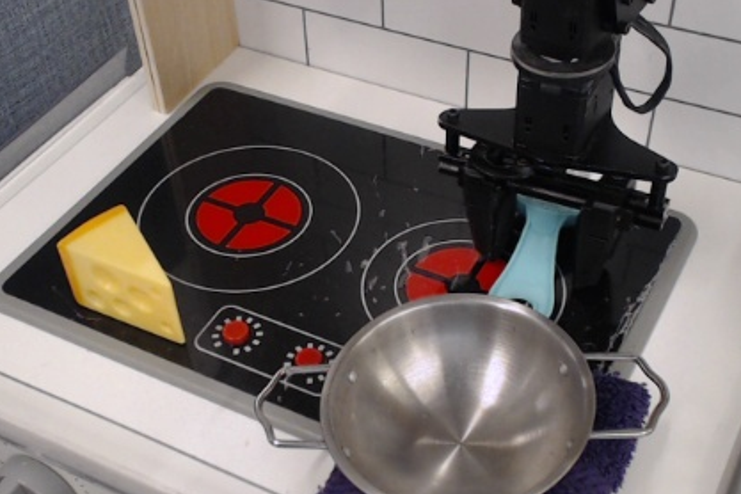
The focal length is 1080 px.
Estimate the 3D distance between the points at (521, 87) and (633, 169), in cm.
5.6
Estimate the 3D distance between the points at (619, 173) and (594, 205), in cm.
1.9
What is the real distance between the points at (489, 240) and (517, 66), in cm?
9.5
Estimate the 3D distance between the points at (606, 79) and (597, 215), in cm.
5.6
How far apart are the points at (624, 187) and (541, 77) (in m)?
0.065
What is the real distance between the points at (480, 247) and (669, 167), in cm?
9.6
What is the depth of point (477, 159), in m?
0.468
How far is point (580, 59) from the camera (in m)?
0.406
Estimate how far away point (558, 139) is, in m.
0.436
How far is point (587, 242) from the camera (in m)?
0.460
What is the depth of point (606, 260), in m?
0.463
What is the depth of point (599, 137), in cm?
45.2
